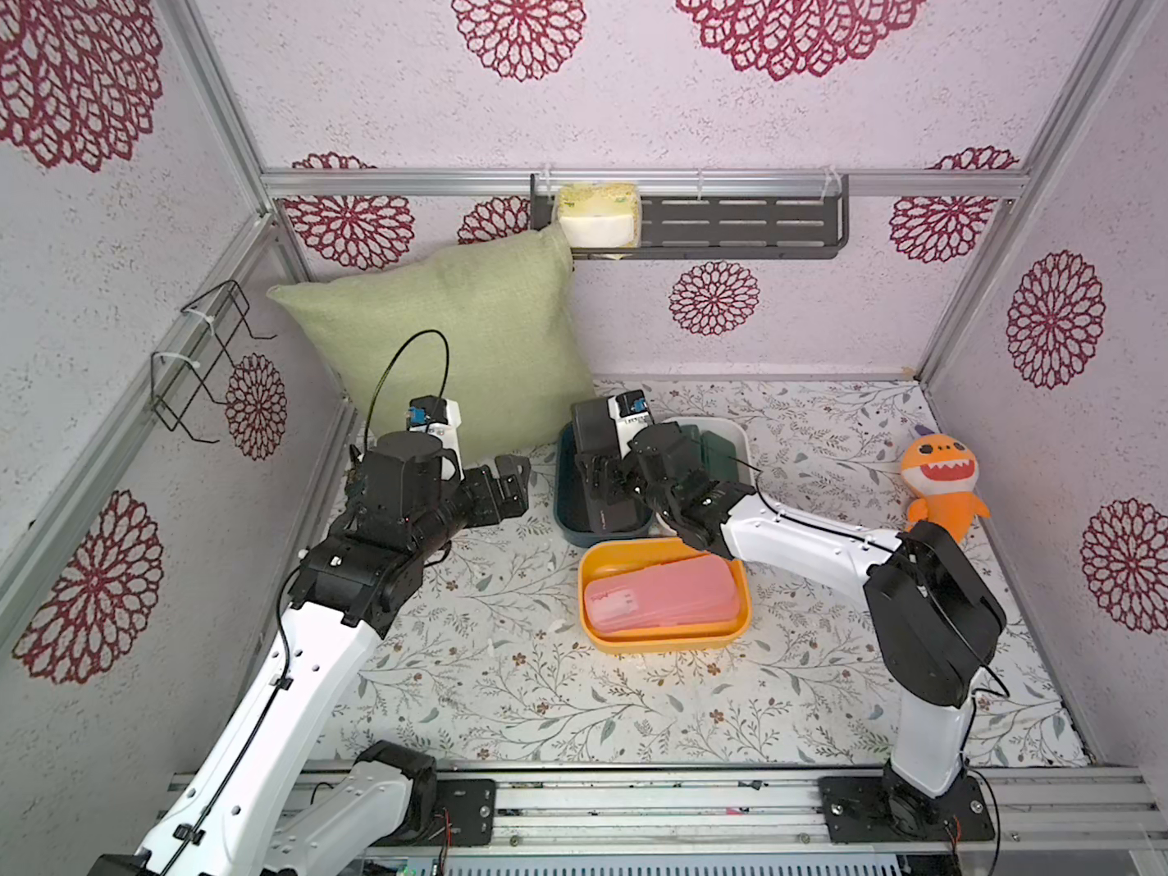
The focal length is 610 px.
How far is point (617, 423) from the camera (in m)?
0.802
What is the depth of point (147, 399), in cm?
69.7
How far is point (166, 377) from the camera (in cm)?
72.9
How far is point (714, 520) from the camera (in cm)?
64.9
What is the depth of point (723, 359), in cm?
126.4
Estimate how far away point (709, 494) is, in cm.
69.8
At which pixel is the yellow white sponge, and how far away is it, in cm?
(591, 214), 92.1 cm
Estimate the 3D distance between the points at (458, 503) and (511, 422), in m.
0.382
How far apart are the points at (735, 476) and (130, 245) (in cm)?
89.9
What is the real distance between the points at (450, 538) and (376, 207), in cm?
65.5
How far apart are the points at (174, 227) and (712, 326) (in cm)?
87.2
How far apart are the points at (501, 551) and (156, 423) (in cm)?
49.4
